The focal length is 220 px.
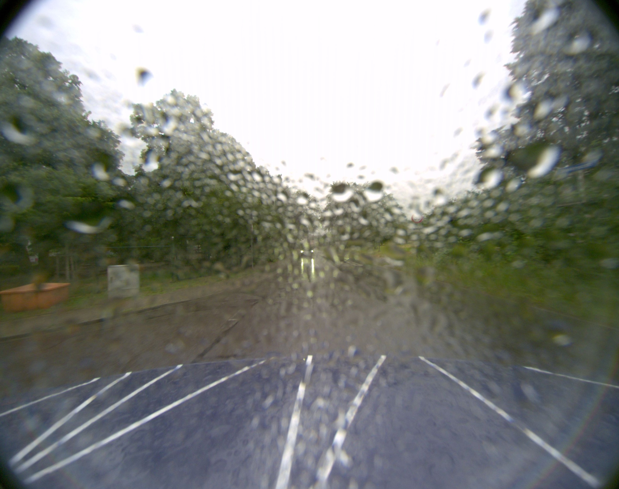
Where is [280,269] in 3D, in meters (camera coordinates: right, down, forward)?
(-1.95, 1.44, 13.78)

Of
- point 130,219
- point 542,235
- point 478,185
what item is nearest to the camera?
point 542,235

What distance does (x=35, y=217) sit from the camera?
827 cm

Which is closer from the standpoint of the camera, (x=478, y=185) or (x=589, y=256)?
(x=589, y=256)

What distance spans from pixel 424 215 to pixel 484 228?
5091mm

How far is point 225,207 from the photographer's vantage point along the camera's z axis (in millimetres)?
13116

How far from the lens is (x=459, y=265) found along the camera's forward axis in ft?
29.0

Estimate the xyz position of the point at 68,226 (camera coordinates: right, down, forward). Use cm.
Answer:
(-990, -84, 887)

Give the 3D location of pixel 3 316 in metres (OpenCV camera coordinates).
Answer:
(-9.44, 2.12, 6.68)

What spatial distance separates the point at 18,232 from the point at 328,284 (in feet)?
54.0

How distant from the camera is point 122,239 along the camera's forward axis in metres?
16.9

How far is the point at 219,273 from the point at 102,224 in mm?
5629

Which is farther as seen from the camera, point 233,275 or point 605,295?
point 233,275

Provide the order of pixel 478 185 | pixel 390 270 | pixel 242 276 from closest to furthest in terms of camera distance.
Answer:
pixel 478 185 → pixel 242 276 → pixel 390 270

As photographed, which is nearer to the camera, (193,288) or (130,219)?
(193,288)

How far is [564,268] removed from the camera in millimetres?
5352

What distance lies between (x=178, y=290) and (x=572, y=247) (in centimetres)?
1188

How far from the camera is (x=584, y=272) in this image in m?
4.92

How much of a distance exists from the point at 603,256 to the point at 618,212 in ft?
3.13

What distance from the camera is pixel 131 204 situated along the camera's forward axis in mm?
15599

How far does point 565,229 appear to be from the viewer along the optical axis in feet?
16.1

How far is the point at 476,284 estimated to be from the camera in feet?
21.9

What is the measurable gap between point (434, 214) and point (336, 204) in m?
25.7
